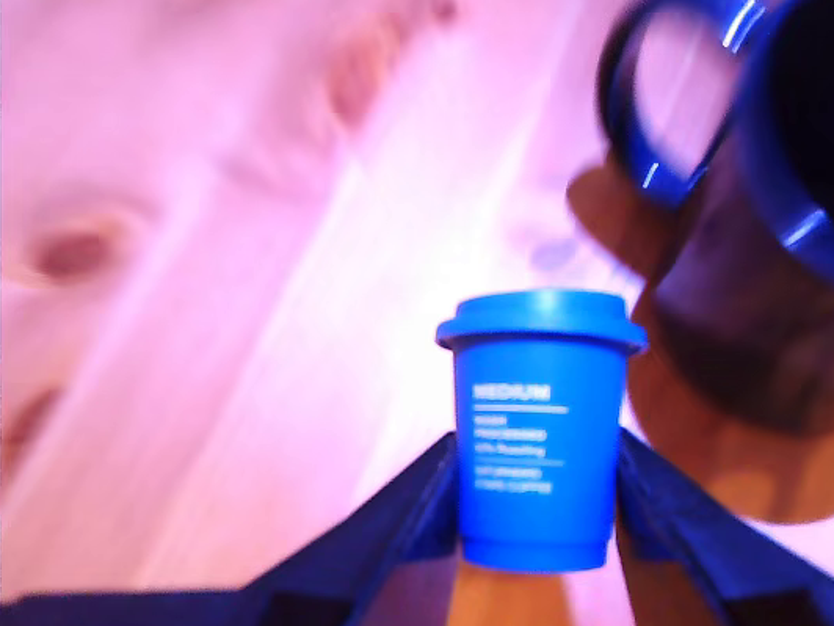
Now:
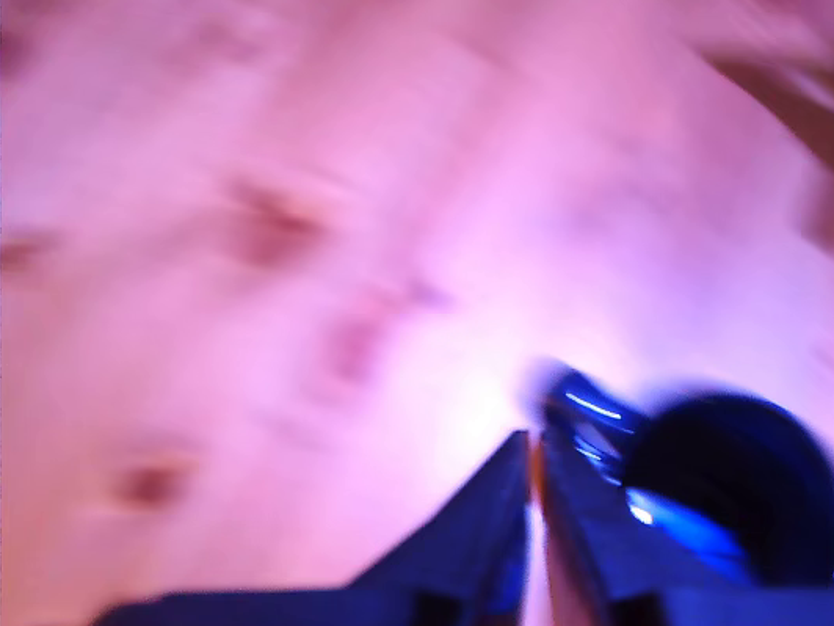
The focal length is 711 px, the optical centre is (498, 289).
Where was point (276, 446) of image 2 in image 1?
[252, 198]
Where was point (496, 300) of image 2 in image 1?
[530, 10]
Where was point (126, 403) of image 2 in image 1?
[46, 158]
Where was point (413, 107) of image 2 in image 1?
out of view
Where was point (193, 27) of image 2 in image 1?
out of view
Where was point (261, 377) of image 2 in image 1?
[224, 117]
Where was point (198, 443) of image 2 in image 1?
[146, 200]
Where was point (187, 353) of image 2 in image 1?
[123, 94]
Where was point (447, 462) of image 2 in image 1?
[482, 205]
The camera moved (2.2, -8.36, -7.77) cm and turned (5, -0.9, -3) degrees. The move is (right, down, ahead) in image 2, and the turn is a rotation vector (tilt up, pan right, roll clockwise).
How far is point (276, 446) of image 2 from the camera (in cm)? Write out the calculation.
In image 1: (252, 198)
Lens distortion: small
Corrected for the turn = (252, 198) rotated by (-5, 0.9, 3) degrees = (270, 249)
Shift in y = 249 - 446 = -197 px
Pixels from centre = 249 - 289 = -40 px
Depth = (focal length * move down - pixels from centre * move ahead) / shift = (711 * (-8.36) - (-40) * (-7.77)) / (-197) = (-5943.96 - 310.8) / (-197) = -6254.76 / (-197) = 31.8 cm
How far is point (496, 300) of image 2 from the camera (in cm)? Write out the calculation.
In image 1: (530, 10)
Lens distortion: small
Corrected for the turn = (530, 10) rotated by (-5, 0.9, 3) degrees = (553, 81)
Shift in y = 81 - 300 = -219 px
Pixels from centre = 81 - 289 = -208 px
Depth = (focal length * move down - pixels from centre * move ahead) / shift = (711 * (-8.36) - (-208) * (-7.77)) / (-219) = (-5943.96 - 1616.16) / (-219) = -7560.12 / (-219) = 34.5 cm
